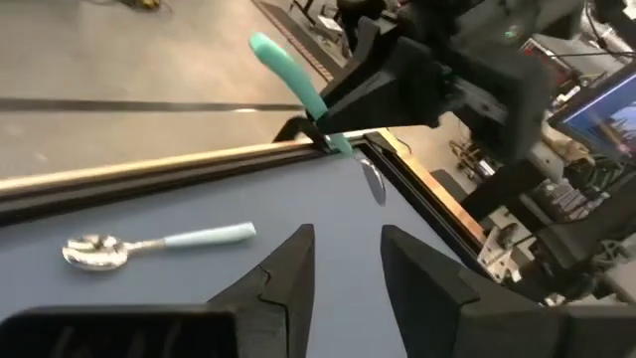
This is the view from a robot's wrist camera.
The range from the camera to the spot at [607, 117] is 25.6in.
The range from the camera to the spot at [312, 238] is 3.7in.
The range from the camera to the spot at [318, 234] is 15.5in.
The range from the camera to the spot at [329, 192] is 18.4in.
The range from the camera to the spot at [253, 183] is 15.4in.
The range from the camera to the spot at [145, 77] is 69.5in.
